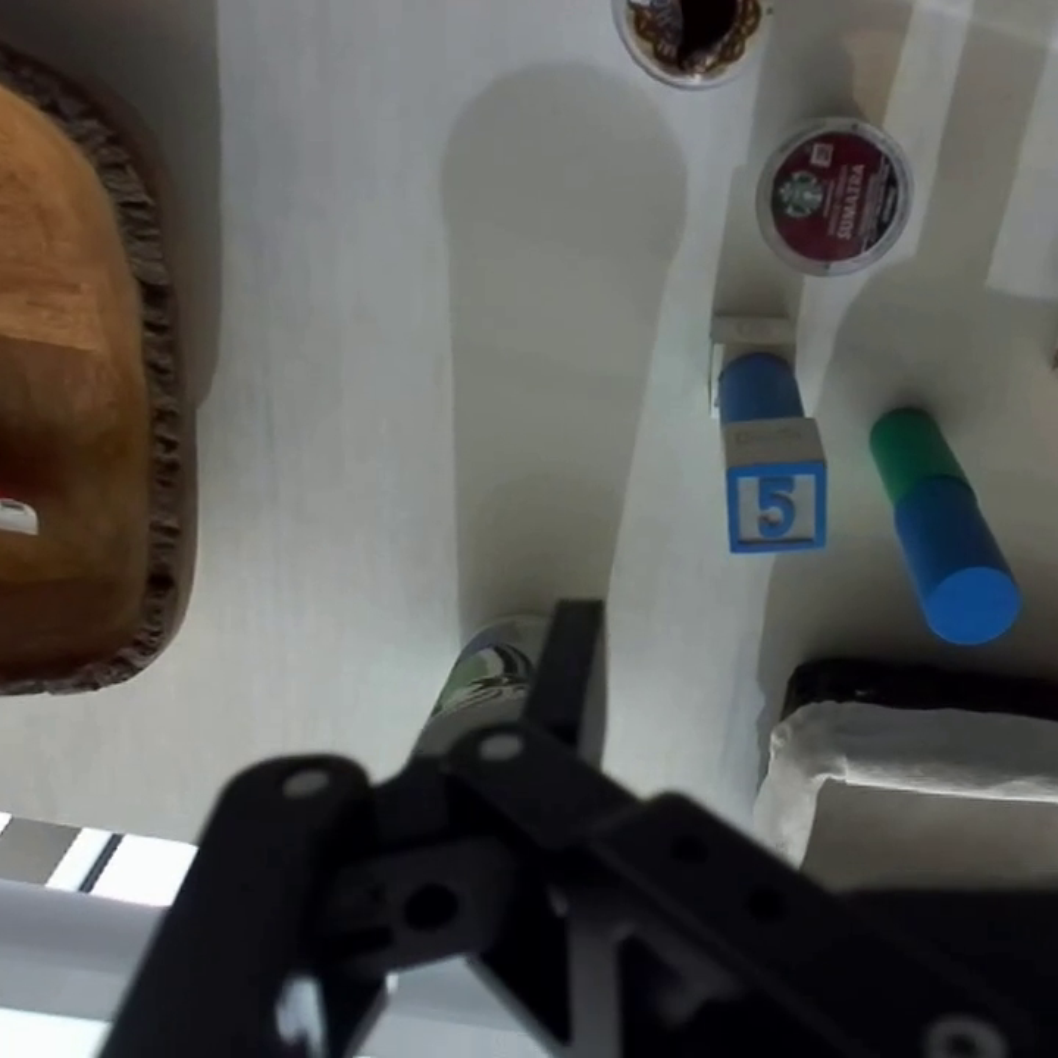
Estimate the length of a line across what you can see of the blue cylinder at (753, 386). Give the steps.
True span ≈ 2.6 cm
Endpoints: (717, 390), (795, 382)
Span in pixels = √((795 - 717)² + (390 - 382)²) = 78 px
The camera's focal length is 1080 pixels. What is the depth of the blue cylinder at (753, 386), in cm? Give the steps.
Depth = focal length × true span / span in pixels = 1080 × 2.6 / 78 = 36.0 cm
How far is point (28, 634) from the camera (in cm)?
42.2
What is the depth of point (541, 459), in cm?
43.6
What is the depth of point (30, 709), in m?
0.498
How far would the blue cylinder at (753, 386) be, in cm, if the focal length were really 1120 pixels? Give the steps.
Depth = focal length × true span / span in pixels = 1120 × 2.6 / 78 = 37.3 cm
